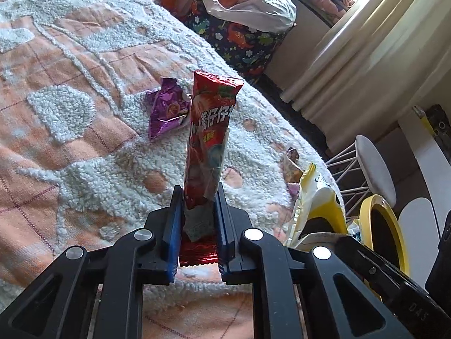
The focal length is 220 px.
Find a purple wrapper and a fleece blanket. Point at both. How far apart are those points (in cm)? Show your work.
Purple wrapper: at (170, 105), depth ≈ 15.9 cm
Fleece blanket: at (33, 59), depth ≈ 15.1 cm
Difference across the image ≈ 13.5 cm
Depth difference = 15.9 - 15.1 = 0.8 cm
Straight-line distance = sqrt(difference across the image^2 + depth difference^2) = sqrt(13.5^2 + 0.8^2) = 13.5 cm
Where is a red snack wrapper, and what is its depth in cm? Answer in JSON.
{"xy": [214, 92], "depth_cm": 8.7}
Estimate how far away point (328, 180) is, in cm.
27.6
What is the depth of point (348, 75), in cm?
97.1
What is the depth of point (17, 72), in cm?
13.6
